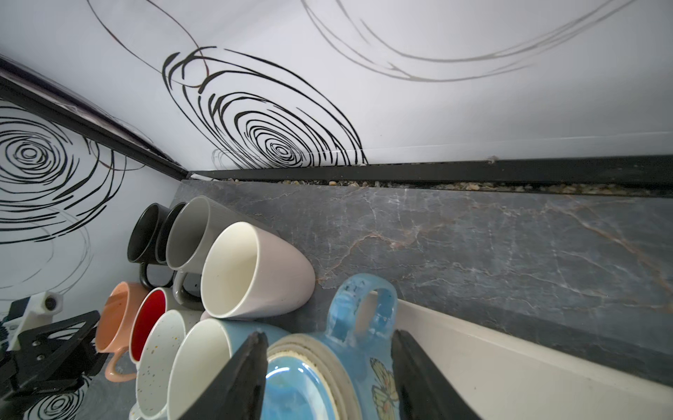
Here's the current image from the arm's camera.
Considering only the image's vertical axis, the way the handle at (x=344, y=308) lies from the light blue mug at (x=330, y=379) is up.
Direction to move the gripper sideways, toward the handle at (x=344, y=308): right.
